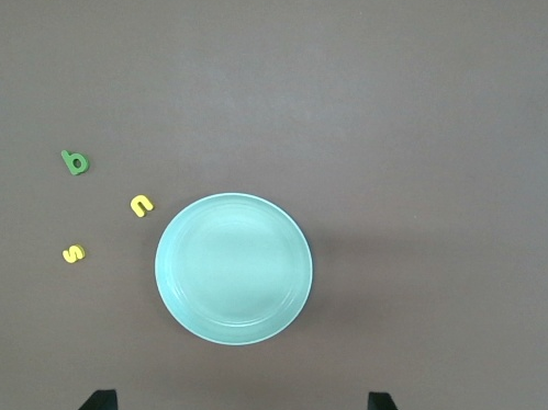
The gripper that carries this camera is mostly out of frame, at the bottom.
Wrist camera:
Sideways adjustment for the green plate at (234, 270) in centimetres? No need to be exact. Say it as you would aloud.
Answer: left four centimetres
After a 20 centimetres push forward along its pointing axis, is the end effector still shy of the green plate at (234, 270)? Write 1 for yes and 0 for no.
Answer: 1
